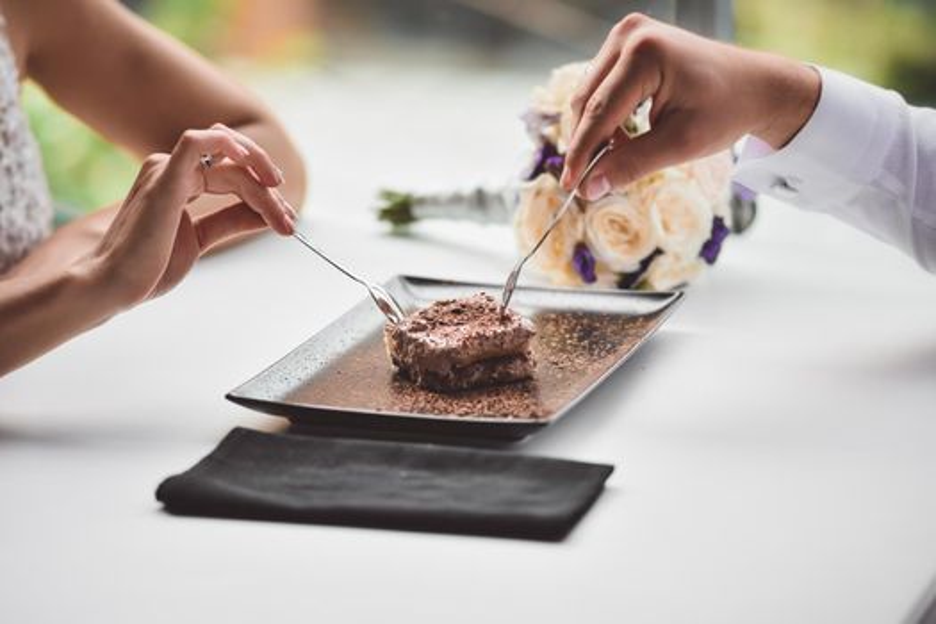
**Question:** Looking at this picture, how long is the black cloth napkin at column 385, row 485? Give it in m.
**Answer:** about 0.21 meters

**Question:** Is the black rectangular plate at column 498, row 412 farther from the camera than the bouquet of white roses at column 601, row 227, or is it the other way around?
**Answer:** the bouquet of white roses

**Question:** Distance from the bouquet of white roses at column 601, row 227 to the chocolate cake slice at column 462, row 344? Give it in m.
**Answer:** about 0.25 meters

**Question:** Which is nearest the camera out of the fork at column 551, row 227 and the black cloth napkin at column 385, row 485?
**Answer:** the black cloth napkin

